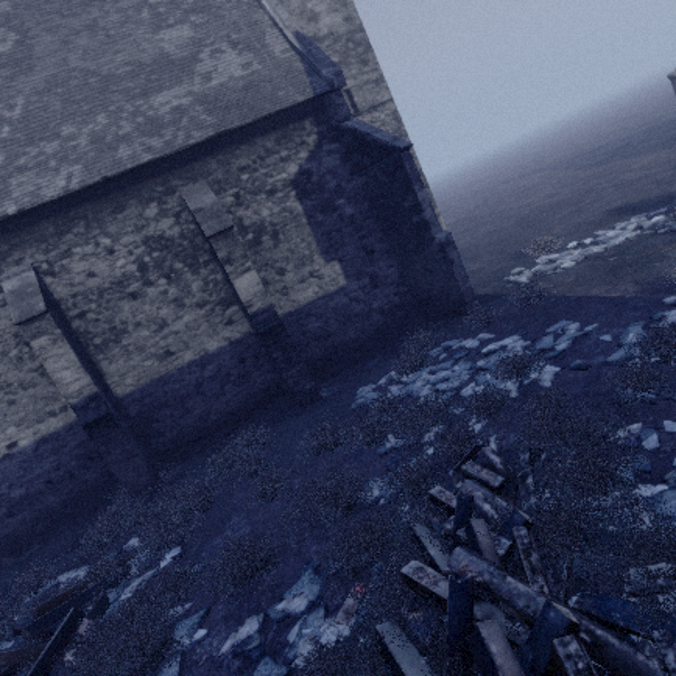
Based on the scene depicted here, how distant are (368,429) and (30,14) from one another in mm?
14207

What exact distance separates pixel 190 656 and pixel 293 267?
9302mm

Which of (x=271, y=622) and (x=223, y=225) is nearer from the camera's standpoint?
(x=271, y=622)

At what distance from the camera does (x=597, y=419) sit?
6.06 metres

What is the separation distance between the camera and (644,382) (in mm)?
6468

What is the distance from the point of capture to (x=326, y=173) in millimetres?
13547

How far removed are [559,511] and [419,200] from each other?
9.78m

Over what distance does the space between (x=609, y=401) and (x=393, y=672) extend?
4.50 metres

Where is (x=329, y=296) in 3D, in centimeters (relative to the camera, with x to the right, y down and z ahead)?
(-17, -115, 1395)

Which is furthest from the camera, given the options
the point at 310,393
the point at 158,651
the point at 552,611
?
the point at 310,393

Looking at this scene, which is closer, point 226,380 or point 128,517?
point 128,517

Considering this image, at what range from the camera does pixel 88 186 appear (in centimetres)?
1187

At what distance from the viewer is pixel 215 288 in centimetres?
1321

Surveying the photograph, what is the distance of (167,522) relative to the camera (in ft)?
31.2

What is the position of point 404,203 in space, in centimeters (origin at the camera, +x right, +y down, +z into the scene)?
(183, -362, 1320)

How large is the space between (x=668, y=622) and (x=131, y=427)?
11922mm

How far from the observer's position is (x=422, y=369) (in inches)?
441

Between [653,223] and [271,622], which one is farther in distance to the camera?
[653,223]

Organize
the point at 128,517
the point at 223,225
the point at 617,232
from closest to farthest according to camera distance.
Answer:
the point at 128,517
the point at 223,225
the point at 617,232

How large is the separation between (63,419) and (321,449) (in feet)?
22.3

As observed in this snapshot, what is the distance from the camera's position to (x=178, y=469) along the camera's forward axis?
13.2 metres

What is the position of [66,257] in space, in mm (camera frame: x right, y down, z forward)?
(-6201, -1869, 12345)

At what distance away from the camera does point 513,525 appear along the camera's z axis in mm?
4932
